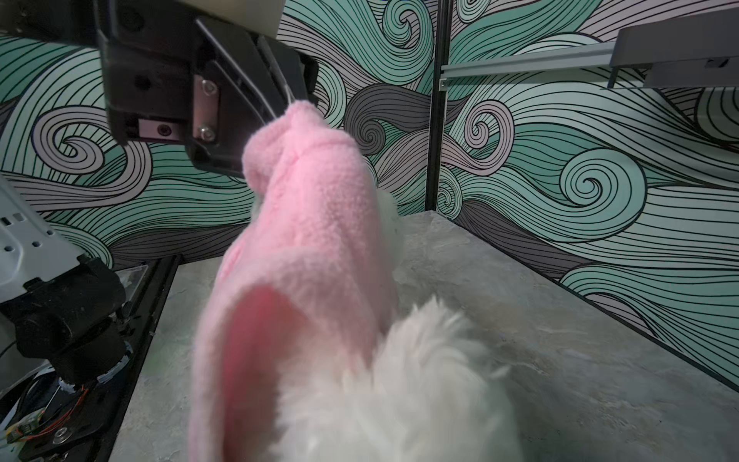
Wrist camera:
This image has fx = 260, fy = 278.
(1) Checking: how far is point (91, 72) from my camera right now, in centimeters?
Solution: Roughly 47.1 centimeters
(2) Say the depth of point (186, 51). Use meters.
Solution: Roughly 0.116 meters
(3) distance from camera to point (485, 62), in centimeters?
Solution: Roughly 61.2 centimeters
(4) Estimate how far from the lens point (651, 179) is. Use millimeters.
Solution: Roughly 416 millimeters
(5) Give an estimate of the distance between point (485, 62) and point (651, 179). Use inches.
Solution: Roughly 15.7 inches
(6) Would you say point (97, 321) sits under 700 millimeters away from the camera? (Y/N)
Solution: Y
